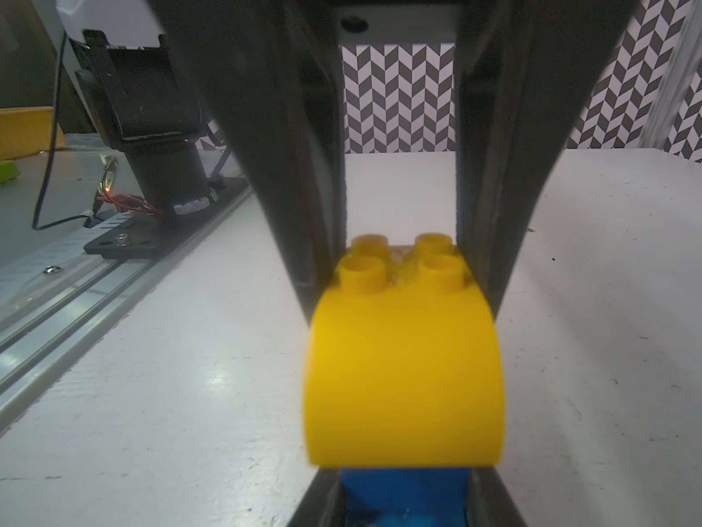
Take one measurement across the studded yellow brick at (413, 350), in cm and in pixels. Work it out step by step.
Real span ≈ 3.6 cm
Endpoints: (308, 352), (498, 349)
Span in the image = √((498 − 308)² + (352 − 349)²) = 190 px
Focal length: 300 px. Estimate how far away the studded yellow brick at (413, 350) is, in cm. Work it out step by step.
Distance = focal length × real span / span in the image = 300 × 3.6 / 190 = 5.7 cm
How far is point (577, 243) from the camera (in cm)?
26.0
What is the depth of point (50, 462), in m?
0.120
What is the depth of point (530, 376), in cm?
14.9
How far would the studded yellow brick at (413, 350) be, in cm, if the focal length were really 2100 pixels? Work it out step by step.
Distance = focal length × real span / span in the image = 2100 × 3.6 / 190 = 39.8 cm
